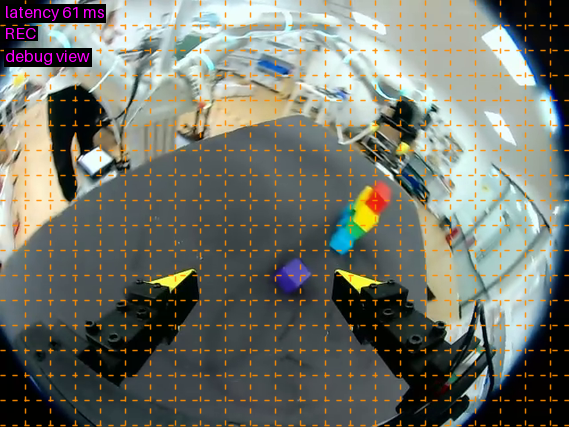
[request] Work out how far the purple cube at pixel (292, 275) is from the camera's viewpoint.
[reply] 0.214 meters
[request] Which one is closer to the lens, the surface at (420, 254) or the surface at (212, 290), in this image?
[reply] The surface at (212, 290)
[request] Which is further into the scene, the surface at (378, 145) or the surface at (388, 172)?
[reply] The surface at (378, 145)
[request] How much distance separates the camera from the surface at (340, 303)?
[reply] 0.098 meters
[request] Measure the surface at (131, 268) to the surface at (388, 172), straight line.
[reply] 2.969 meters
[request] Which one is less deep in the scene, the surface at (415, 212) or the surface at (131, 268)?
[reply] The surface at (131, 268)
